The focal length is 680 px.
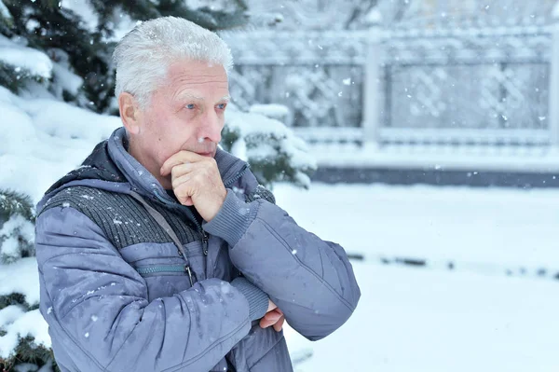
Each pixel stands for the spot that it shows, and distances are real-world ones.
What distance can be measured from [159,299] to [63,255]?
0.23 meters

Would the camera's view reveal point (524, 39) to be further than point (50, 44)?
Yes

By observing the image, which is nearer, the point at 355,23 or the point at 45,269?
the point at 45,269

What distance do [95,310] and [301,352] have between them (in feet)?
9.28

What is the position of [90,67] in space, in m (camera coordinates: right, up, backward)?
(-1.02, 0.64, -3.67)

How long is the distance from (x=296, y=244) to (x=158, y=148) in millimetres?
423

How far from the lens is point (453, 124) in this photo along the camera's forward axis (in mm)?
11156

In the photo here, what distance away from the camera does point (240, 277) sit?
1.67 m

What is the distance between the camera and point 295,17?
618 inches

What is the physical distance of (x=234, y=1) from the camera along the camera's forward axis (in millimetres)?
3973

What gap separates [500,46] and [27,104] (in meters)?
8.89

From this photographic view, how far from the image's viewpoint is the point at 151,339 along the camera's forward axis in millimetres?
1431

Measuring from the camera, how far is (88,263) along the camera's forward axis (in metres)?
1.48

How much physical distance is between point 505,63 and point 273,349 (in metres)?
9.86

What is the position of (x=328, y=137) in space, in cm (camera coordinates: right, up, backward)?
(83, 82, -1146)

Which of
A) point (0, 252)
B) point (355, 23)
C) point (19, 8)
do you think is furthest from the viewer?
point (355, 23)

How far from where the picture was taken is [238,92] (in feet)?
36.8

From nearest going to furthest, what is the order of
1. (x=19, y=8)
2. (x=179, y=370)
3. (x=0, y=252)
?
1. (x=179, y=370)
2. (x=0, y=252)
3. (x=19, y=8)

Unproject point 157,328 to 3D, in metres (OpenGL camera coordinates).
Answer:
(-0.26, -0.30, -1.44)

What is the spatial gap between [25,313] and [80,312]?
1.43 metres

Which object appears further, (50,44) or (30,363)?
(50,44)

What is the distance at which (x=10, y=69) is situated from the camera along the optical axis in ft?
10.0

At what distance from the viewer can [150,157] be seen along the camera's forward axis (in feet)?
5.75
